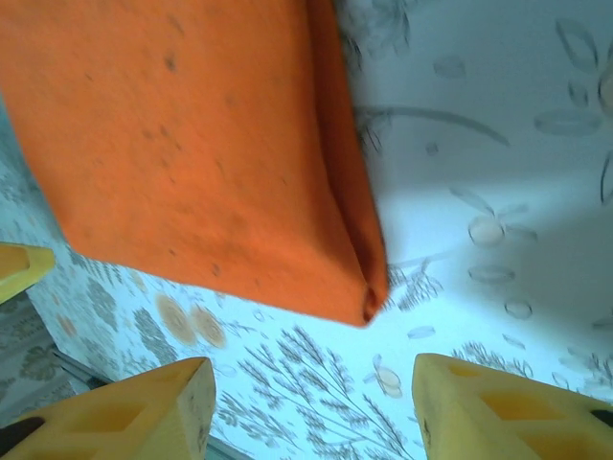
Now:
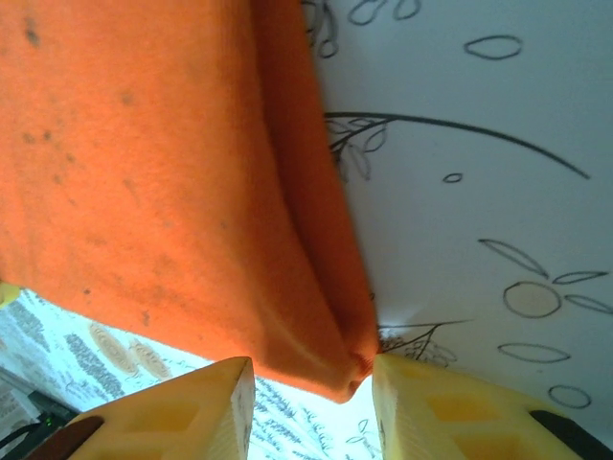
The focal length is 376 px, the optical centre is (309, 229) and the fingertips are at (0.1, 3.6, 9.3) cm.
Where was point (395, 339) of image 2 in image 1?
[398, 274]
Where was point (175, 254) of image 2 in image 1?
[246, 214]
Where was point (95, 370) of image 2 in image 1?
[155, 344]
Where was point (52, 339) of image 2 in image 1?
[121, 318]
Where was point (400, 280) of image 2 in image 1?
[401, 225]
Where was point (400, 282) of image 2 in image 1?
[401, 227]
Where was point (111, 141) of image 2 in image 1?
[212, 132]
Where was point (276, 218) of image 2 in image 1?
[318, 182]
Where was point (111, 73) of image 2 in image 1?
[221, 83]
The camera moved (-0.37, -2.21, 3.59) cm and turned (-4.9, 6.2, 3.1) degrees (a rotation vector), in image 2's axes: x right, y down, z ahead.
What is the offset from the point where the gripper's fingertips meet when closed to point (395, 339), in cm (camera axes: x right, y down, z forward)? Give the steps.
Match in image 1: (398, 274)
Lens distortion: small
Without the rotation = (398, 274) rotated by (4.9, -6.2, -3.1) degrees = (357, 237)
Disparity in y = 237 - 339 = -102 px
Pixels from centre = 237 - 229 = 8 px
Depth = (focal length * move down - pixels from centre * move ahead) / disparity = (376 * (-2.21) - 8 * 3.59) / (-102) = (-830.96 - 28.72) / (-102) = -859.68 / (-102) = 8.4 cm
Right of the camera = (x - centre x) * depth / focal length = (395 - 309) * 8.4 / 376 = 1.9 cm
Down from the camera = (y - centre y) * depth / focal length = (339 - 229) * 8.4 / 376 = 2.5 cm
Offset = (right, down, depth) - fingertips = (1.9, 2.5, 8.4) - (0.1, 3.6, 9.3) = (1.8, -1.1, -0.9) cm
Would the fingertips close on that exact spot? maybe
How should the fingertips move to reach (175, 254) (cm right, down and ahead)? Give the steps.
Match in image 1: (246, 214)
Lens distortion: small
Without the rotation = (246, 214) rotated by (4.9, -6.2, -3.1) degrees = (201, 185)
Disparity in y = 185 - 254 = -69 px
Pixels from centre = 185 - 229 = -44 px
Depth = (focal length * move down - pixels from centre * move ahead) / disparity = (376 * (-2.21) - (-44) * 3.59) / (-69) = (-830.96 - (-157.96)) / (-69) = -673 / (-69) = 9.8 cm
Right of the camera = (x - centre x) * depth / focal length = (175 - 309) * 9.8 / 376 = -3.5 cm
Down from the camera = (y - centre y) * depth / focal length = (254 - 229) * 9.8 / 376 = 0.7 cm
Offset = (right, down, depth) - fingertips = (-3.5, 0.7, 9.8) - (0.1, 3.6, 9.3) = (-3.6, -2.9, 0.5) cm
Would the fingertips close on that exact spot? no
